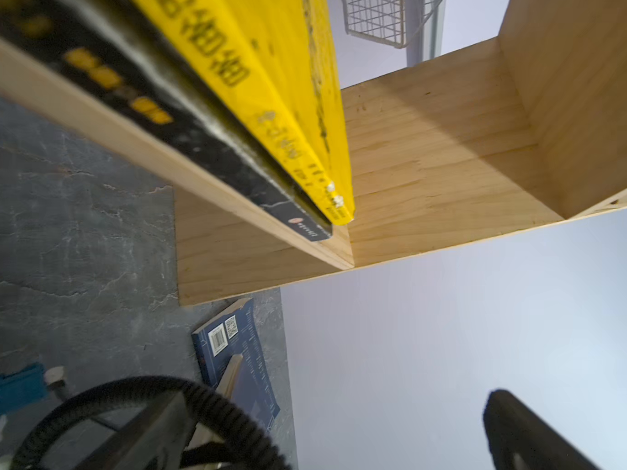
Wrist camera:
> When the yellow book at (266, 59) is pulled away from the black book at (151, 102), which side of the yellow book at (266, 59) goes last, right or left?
Left
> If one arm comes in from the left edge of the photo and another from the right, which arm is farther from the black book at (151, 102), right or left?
Right
